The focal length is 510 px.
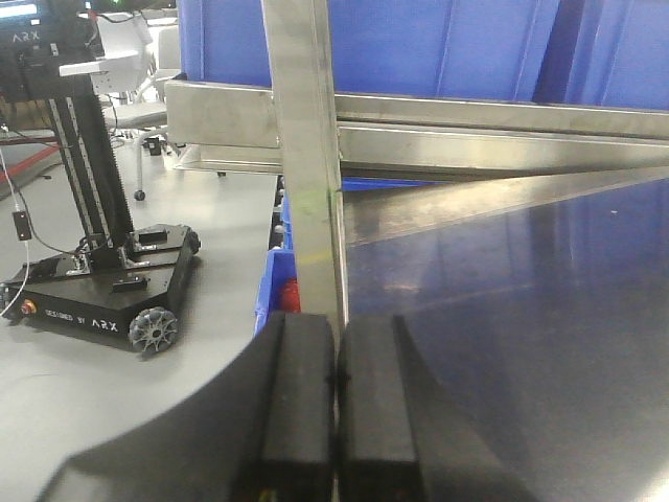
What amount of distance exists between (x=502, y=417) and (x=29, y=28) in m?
1.49

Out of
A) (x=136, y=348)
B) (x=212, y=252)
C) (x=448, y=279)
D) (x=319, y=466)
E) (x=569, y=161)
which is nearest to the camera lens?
(x=319, y=466)

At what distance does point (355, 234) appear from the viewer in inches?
19.28

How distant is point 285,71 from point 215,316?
1.36m

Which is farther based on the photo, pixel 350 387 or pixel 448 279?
pixel 448 279

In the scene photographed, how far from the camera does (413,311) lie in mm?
365

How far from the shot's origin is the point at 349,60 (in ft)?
2.05

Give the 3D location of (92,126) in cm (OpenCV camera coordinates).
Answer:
(-71.5, -32.0, 162.9)

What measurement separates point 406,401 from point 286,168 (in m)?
0.51

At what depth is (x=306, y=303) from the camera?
532 millimetres

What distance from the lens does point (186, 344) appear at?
1.64 metres

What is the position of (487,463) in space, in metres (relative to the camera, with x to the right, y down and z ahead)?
(0.022, 0.031, 0.068)

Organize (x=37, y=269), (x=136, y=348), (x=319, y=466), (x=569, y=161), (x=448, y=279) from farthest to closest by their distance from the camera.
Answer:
(x=37, y=269), (x=136, y=348), (x=569, y=161), (x=448, y=279), (x=319, y=466)

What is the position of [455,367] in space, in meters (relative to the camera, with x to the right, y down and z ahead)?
(0.080, 0.084, 0.311)

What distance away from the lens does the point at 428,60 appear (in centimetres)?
63.3

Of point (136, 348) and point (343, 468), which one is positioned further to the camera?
point (136, 348)

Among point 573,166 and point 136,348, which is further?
point 136,348

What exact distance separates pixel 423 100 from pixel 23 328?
169.8 cm

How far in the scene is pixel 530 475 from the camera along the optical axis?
248 millimetres

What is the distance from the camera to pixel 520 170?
0.60 metres

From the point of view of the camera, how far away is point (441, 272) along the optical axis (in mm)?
414

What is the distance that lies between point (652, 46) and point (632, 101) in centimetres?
6.6

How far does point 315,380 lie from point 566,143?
1.927ft
